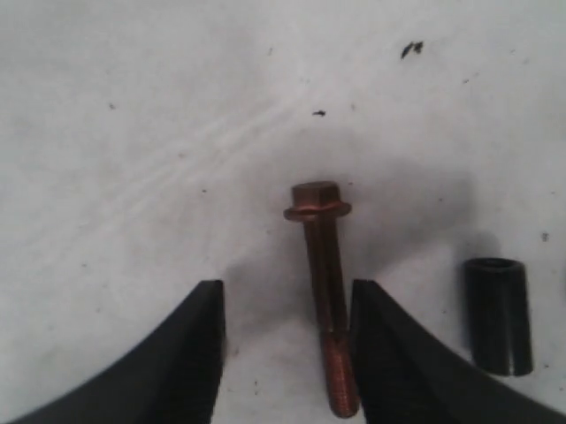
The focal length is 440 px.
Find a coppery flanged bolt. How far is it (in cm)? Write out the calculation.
Position in the image: (323, 266)
Endpoints: (316, 182), (325, 377)
Apparent size = √((325 − 316)² + (377 − 182)²) = 195 px
True size ≈ 6.3 cm
Depth = focal length × true size ÷ apparent size = 440 × 6.3 ÷ 195 = 14.2 cm
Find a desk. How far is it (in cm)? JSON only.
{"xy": [133, 132], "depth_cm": 13.2}
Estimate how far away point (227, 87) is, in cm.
13.6
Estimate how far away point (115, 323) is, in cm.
13.4
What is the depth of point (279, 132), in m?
0.139
